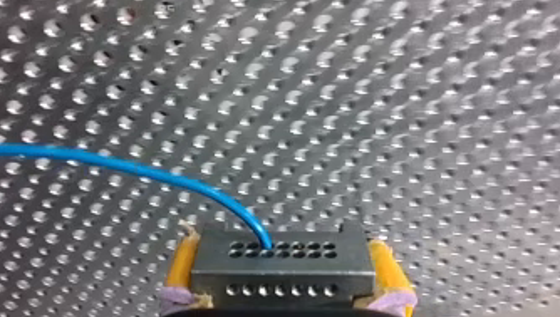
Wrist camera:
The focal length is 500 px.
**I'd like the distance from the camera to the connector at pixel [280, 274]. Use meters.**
0.116 meters.

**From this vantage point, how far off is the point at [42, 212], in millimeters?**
338 millimeters.

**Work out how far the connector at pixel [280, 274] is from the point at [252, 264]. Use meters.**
0.007 meters.

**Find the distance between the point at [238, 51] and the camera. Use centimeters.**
27.4 centimeters.

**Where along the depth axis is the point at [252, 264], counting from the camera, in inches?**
4.7 inches.

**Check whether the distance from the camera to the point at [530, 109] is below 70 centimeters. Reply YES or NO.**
YES.

